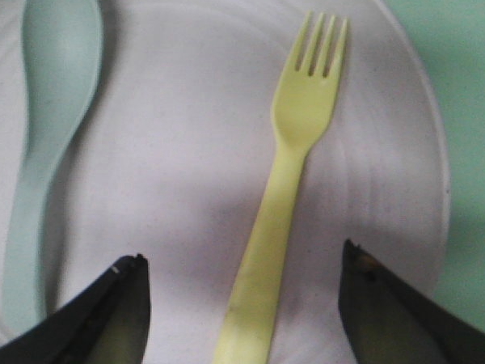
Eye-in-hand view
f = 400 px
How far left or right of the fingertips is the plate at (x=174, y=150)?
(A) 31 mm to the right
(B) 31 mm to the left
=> B
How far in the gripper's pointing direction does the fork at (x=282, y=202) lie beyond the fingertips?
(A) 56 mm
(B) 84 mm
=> A
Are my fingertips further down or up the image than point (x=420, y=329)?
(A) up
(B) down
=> A
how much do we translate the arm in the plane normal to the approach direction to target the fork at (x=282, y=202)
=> 17 mm to the right, 0 mm up
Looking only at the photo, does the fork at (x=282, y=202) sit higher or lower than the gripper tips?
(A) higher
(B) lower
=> A
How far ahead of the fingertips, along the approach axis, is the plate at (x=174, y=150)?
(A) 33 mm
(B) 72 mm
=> B
